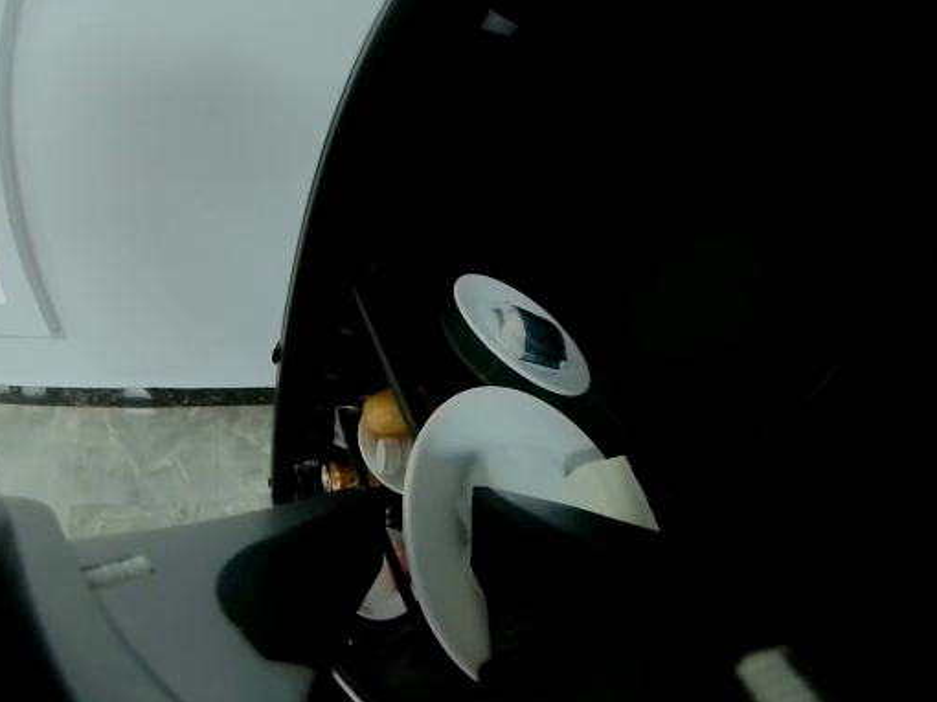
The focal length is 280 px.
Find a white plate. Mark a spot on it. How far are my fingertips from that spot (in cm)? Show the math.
Where the fingertips would meet: pixel (414, 491), depth ~ 10.7 cm
White plate: pixel (476, 293), depth ~ 24.9 cm
Forward = object depth - fingertip depth = 24.9 - 10.7 = 14.2 cm
Right of the fingertips ~ 4.9 cm
Down from the fingertips ~ -11.5 cm
Distance = sqrt(forward**2 + right**2 + down**2) = sqrt(14.2**2 + 4.9**2 + (-11.5)**2) = 18.9 cm
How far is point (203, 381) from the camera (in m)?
0.593
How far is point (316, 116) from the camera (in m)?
0.310
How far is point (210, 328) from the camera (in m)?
0.501
